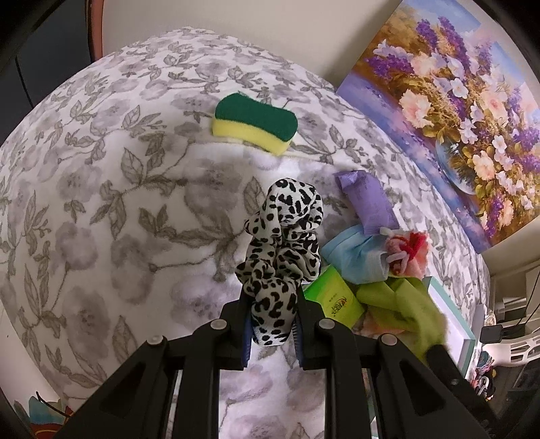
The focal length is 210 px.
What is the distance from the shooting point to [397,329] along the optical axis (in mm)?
145

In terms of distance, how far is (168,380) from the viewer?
56 mm

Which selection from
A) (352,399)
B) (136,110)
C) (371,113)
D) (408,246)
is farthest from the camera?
(371,113)

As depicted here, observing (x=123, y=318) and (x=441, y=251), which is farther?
(x=441, y=251)

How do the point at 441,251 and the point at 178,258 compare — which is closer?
the point at 178,258

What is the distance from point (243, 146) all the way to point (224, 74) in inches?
7.59

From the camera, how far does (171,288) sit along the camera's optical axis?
162 millimetres

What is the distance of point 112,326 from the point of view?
0.132 m

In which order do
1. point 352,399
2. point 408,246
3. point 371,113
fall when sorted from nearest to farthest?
point 352,399, point 408,246, point 371,113

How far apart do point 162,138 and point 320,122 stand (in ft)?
0.773

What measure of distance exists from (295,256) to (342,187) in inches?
6.61

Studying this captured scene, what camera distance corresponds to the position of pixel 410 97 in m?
0.270

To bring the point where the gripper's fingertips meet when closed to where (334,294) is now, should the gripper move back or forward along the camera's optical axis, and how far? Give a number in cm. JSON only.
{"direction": "forward", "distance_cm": 4.7}

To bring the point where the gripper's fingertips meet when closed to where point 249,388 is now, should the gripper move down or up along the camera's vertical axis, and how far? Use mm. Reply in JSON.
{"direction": "down", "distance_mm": 109}

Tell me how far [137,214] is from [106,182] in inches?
2.42

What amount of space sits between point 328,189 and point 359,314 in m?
0.153

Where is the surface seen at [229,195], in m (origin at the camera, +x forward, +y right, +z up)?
(0.206, -0.041, 0.037)

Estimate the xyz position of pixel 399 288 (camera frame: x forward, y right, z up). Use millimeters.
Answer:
(158, 120, -52)

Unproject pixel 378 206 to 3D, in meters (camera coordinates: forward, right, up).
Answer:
(0.213, 0.126, 0.030)

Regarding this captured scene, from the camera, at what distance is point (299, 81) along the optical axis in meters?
0.328

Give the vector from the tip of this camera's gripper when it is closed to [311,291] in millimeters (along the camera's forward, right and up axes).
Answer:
(43, 37, -18)

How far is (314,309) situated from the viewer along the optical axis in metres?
0.090

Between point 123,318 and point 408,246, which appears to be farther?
point 408,246

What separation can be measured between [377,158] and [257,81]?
24.8 cm

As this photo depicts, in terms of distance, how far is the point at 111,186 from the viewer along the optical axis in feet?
0.558

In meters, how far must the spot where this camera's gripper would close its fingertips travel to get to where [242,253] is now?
0.068

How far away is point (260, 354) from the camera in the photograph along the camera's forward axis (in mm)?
164
